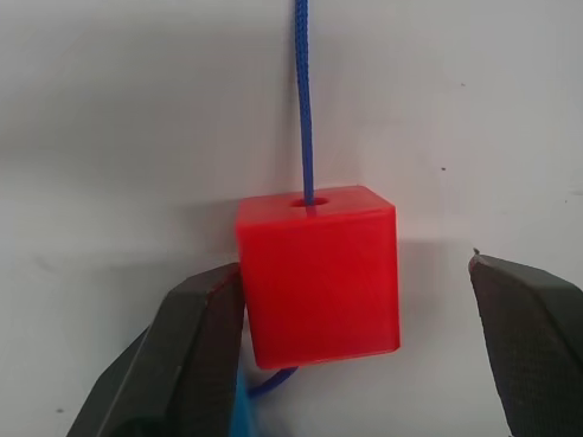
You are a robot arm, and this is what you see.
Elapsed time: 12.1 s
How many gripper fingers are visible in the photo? There are two gripper fingers visible.
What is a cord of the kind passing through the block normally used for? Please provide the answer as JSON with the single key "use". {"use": "stringing or tying objects together"}
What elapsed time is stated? The stated elapsed time is 12.1 s.
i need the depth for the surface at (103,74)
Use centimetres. ~10 cm
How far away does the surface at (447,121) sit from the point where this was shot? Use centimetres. ~10 cm
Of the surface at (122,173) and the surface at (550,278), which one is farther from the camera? The surface at (122,173)
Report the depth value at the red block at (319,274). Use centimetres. ~9 cm
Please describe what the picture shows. The picture shows a brightly coloured cube threaded on a cord against a pale surface, with dark gripper fingers at the lower edges of the view.
